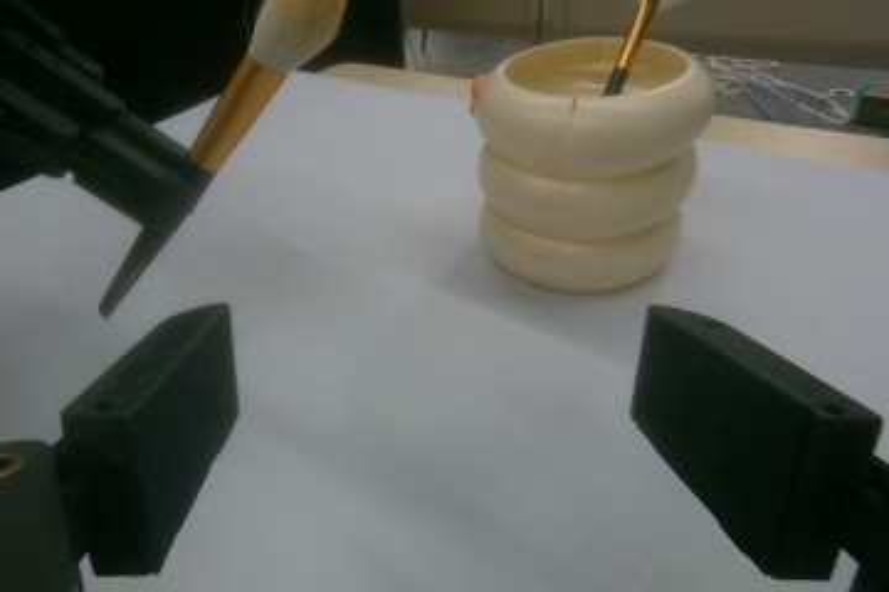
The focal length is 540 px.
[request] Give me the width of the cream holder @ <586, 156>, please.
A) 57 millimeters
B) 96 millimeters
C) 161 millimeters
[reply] B) 96 millimeters
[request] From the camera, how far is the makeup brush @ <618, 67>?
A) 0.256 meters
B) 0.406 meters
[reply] A) 0.256 meters
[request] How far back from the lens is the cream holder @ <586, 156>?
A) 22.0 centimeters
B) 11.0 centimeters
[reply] A) 22.0 centimeters
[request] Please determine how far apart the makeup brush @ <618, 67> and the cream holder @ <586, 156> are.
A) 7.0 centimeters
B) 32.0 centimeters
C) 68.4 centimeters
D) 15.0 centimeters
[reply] A) 7.0 centimeters
